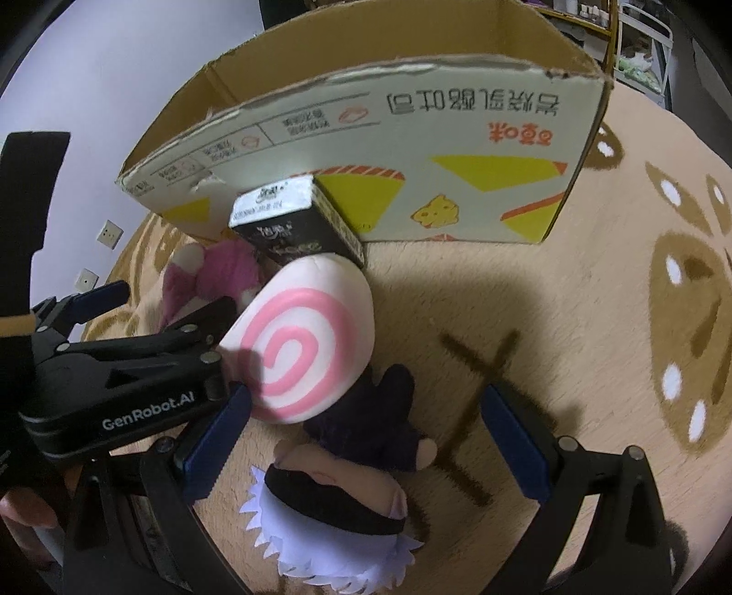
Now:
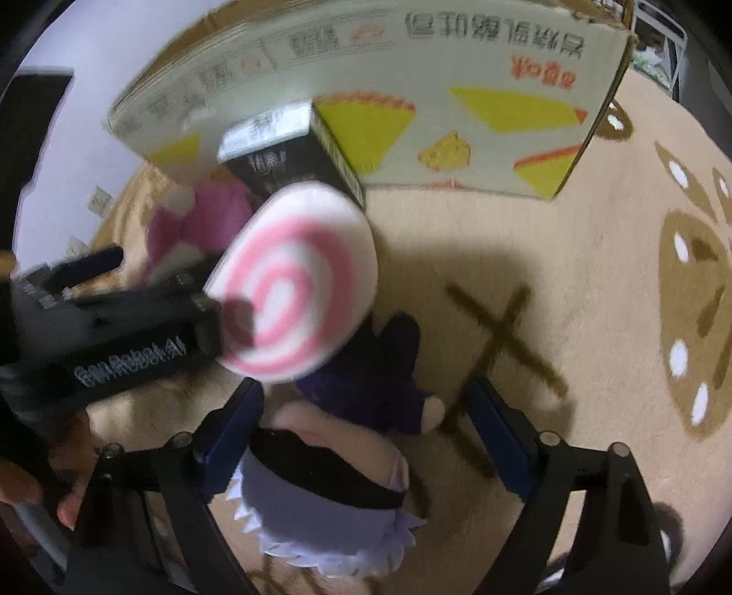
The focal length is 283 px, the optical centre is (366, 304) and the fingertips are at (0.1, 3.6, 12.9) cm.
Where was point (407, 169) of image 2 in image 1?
[402, 227]
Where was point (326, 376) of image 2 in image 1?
[332, 421]
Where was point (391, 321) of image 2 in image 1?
[389, 371]
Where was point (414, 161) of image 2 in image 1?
[407, 221]
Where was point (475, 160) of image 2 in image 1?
[464, 216]
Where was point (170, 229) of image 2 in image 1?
[183, 286]
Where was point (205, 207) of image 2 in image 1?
[219, 266]
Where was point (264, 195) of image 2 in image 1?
[271, 254]
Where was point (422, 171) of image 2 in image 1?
[416, 228]
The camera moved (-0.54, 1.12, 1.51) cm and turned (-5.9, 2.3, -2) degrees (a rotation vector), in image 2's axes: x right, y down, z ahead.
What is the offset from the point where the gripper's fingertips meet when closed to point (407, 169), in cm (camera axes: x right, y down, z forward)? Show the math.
In image 1: (402, 227)
Lens distortion: too large to triangulate
Depth by eye ~ 12.9 cm
Right of the camera ~ 2.0 cm
Down from the camera ~ -6.7 cm
From the fingertips = (right, down, depth) - fingertips = (2.0, -6.7, 12.9) - (0.1, 3.6, 12.9) = (1.9, -10.3, 0.0) cm
Between the fingers? no
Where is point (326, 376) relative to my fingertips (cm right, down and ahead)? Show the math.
In image 1: (332, 421)
Lens distortion: too large to triangulate
Depth by eye ~ 10.0 cm
Right of the camera = (x - centre x) * depth / focal length = (326 - 366) * 10.0 / 283 = -1.4 cm
Down from the camera = (y - centre y) * depth / focal length = (376 - 304) * 10.0 / 283 = 2.5 cm
From the fingertips = (right, down, depth) - fingertips = (-1.4, 2.5, 10.0) - (0.1, 3.6, 12.9) = (-1.5, -1.1, -2.9) cm
Between the fingers? maybe
